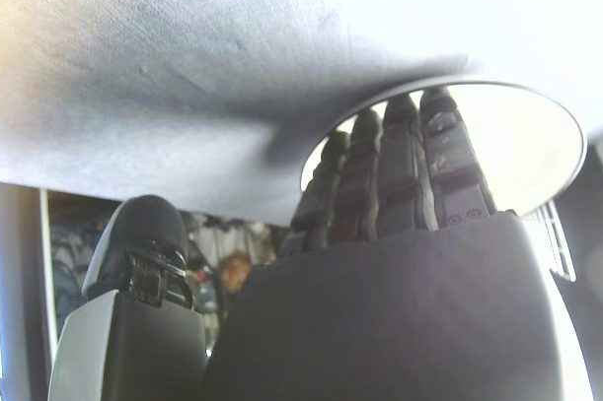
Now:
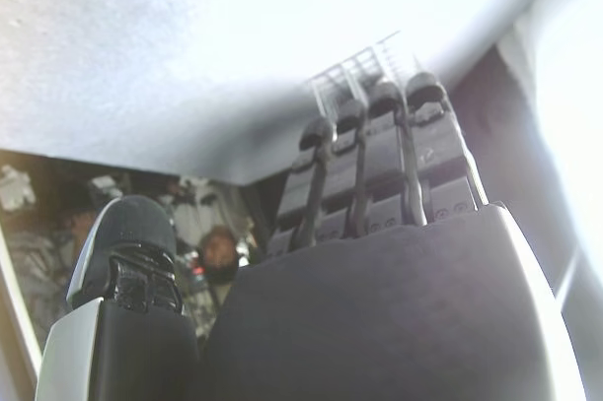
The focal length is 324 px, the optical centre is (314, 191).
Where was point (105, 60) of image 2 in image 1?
[248, 141]
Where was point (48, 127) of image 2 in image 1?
[154, 184]
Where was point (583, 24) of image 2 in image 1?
out of view
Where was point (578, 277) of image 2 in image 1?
out of view
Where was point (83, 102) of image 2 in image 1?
[201, 169]
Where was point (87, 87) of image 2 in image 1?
[215, 159]
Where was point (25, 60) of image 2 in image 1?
[172, 136]
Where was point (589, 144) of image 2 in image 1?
out of view
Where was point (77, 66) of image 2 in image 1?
[219, 144]
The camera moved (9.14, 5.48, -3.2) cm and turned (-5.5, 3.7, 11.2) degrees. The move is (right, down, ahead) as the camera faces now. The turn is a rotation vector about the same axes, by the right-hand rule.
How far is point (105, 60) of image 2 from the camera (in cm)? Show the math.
Match in image 1: (248, 141)
Lens distortion: small
With the camera's turn undone = (248, 141) rotated by (5.5, -3.7, -11.2) degrees = (213, 124)
Disparity in x = 213 - 105 = 108 px
Pixels from centre = 213 - 314 = -101 px
Depth = (focal length * move right - pixels from centre * move ahead) / disparity = (324 * 9.14 - (-101) * (-3.2)) / 108 = (2961.36 - 323.2) / 108 = 2638.16 / 108 = 24.4 cm
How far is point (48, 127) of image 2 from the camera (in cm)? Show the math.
Match in image 1: (154, 184)
Lens distortion: small
With the camera's turn undone = (154, 184) rotated by (5.5, -3.7, -11.2) degrees = (126, 187)
Disparity in x = 126 - 48 = 78 px
Pixels from centre = 126 - 314 = -188 px
Depth = (focal length * move right - pixels from centre * move ahead) / disparity = (324 * 9.14 - (-188) * (-3.2)) / 78 = (2961.36 - 601.6) / 78 = 2359.76 / 78 = 30.3 cm
